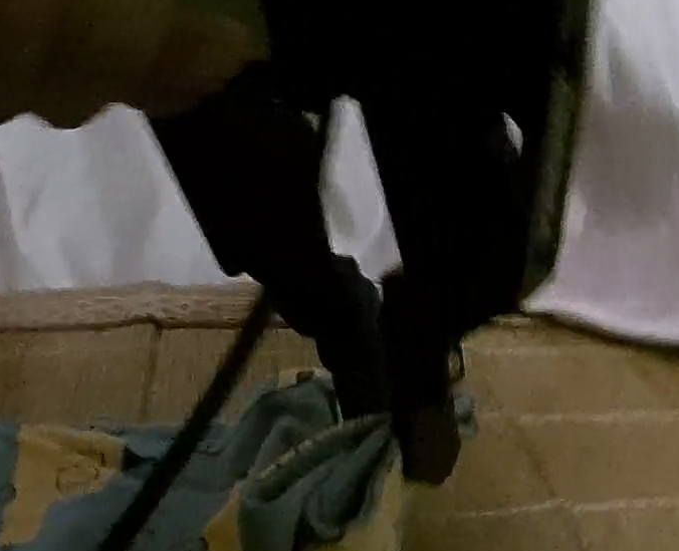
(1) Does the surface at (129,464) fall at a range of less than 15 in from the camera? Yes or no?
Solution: yes
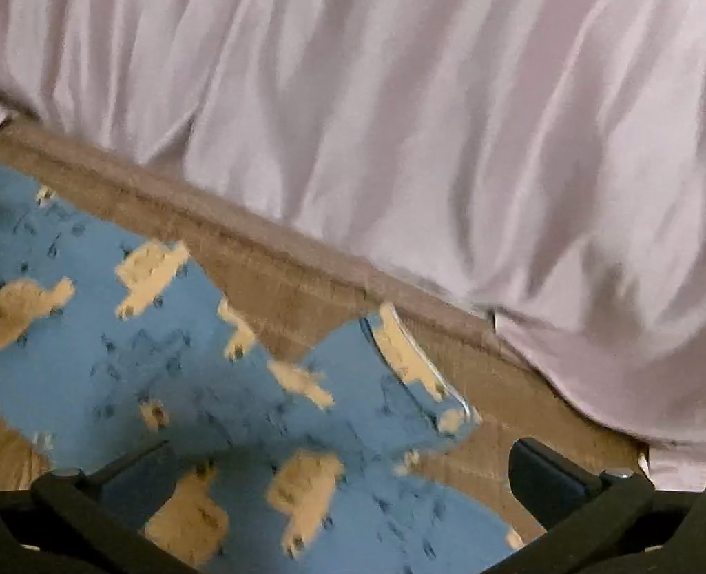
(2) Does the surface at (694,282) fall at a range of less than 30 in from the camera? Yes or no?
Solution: yes
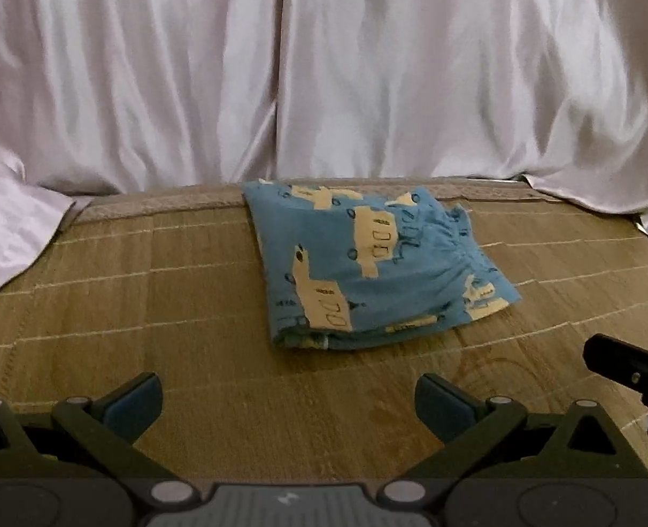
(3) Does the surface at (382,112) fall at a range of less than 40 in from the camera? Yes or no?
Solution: yes
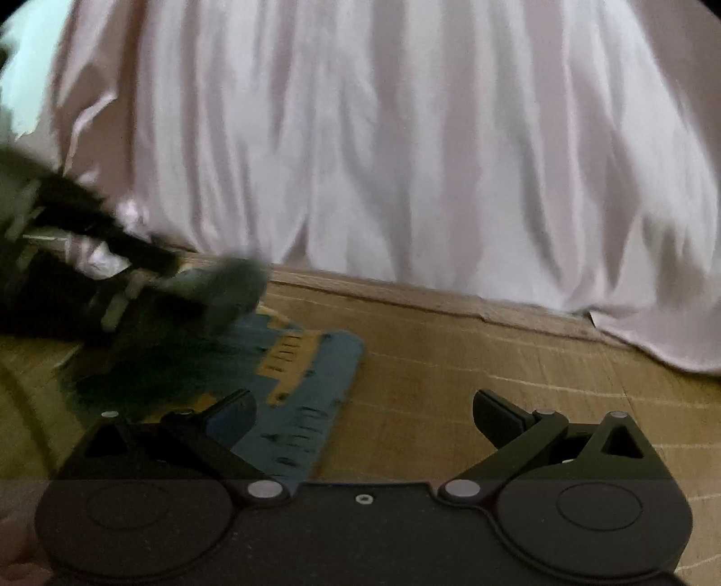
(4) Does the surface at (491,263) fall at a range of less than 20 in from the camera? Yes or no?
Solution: yes
